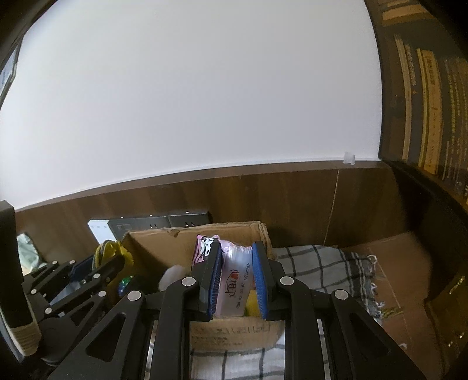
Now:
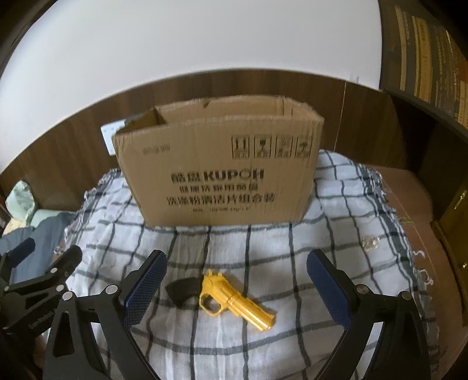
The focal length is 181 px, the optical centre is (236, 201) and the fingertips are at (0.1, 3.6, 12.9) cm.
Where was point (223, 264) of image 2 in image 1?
[204, 379]
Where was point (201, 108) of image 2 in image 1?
[172, 237]
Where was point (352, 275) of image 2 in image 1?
out of view
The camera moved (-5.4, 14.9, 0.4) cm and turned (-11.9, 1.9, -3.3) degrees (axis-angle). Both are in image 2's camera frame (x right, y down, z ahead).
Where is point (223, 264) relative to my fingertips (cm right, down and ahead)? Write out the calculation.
Same point in image 1: (204, 379)
Lens distortion: too large to triangulate
Depth by eye: about 21.1 cm
Right of the camera: about -1.6 cm
Down from the camera: about 7.7 cm
From the fingertips = (right, down, depth) - fingertips = (-1.6, 7.7, 21.1) - (0.1, 3.6, 12.9) = (-1.7, 4.1, 8.2) cm
Would closing now pinch that exact spot? no
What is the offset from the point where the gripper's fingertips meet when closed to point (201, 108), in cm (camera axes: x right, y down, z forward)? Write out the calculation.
Same point in image 1: (172, 237)
Lens distortion: too large to triangulate
Depth by eye: about 27.1 cm
Right of the camera: about -5.8 cm
Down from the camera: about -15.5 cm
From the fingertips = (right, down, depth) - fingertips = (-5.8, -15.5, 27.1) - (0.1, 3.6, 12.9) = (-5.9, -19.1, 14.2) cm
Would closing now pinch that exact spot? no
